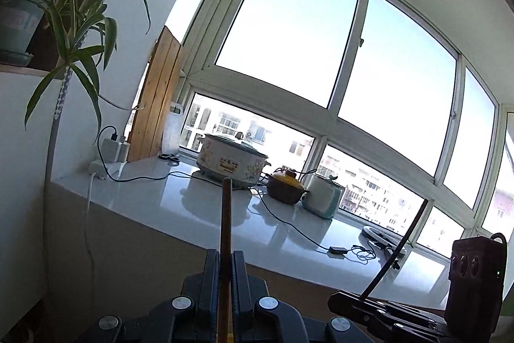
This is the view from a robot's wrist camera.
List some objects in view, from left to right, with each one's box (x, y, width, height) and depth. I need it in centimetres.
- white power strip: [88, 159, 38, 21], 48.2 cm
- wooden board: [128, 27, 56, 134], 69.9 cm

